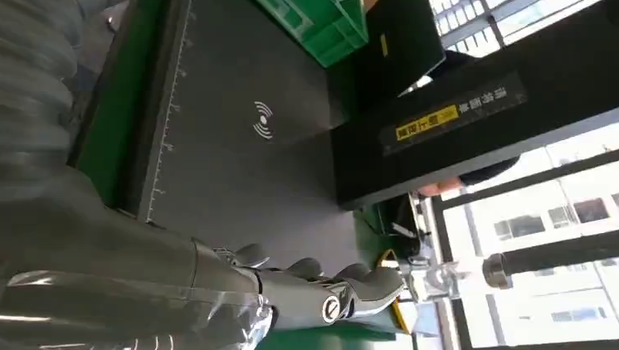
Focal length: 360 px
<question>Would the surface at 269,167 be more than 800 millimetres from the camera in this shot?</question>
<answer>no</answer>
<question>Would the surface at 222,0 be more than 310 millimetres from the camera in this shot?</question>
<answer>yes</answer>
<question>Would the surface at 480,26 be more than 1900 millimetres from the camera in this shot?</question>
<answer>yes</answer>
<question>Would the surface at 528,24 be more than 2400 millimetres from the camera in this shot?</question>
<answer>yes</answer>
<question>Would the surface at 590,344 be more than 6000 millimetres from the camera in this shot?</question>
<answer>no</answer>
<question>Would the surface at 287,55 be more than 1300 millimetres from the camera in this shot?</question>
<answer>no</answer>
